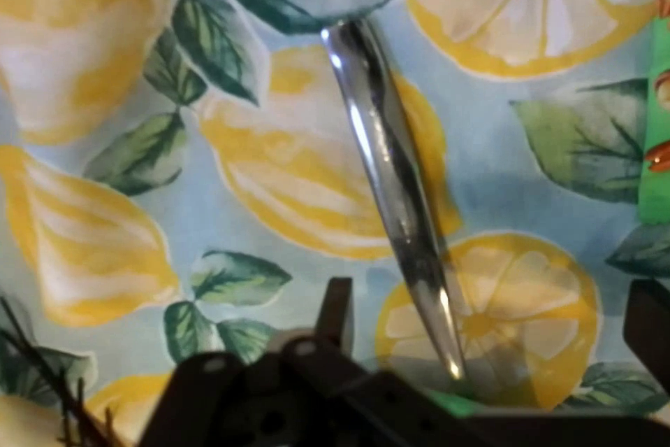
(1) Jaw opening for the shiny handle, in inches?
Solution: about 0.6 in
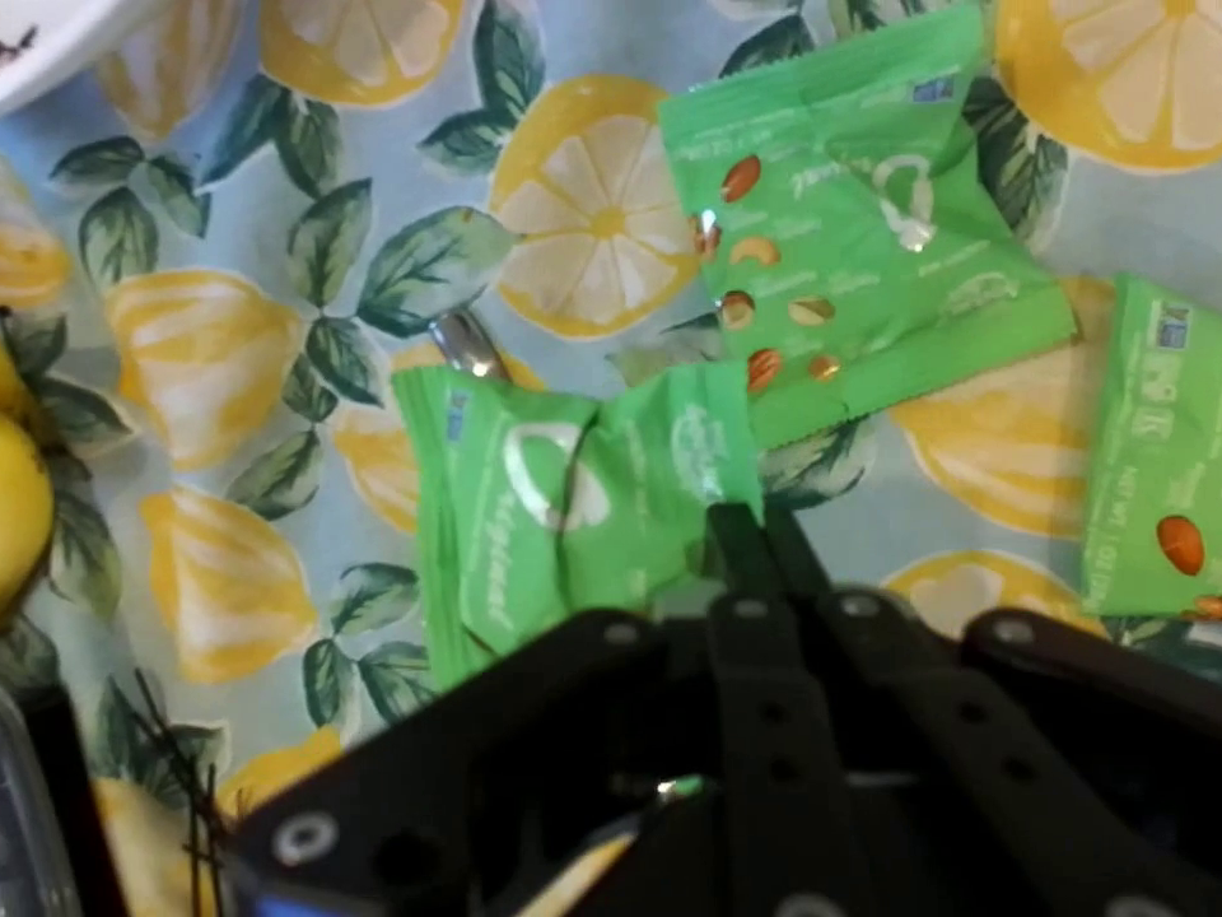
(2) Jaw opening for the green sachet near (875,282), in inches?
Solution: about 2.9 in
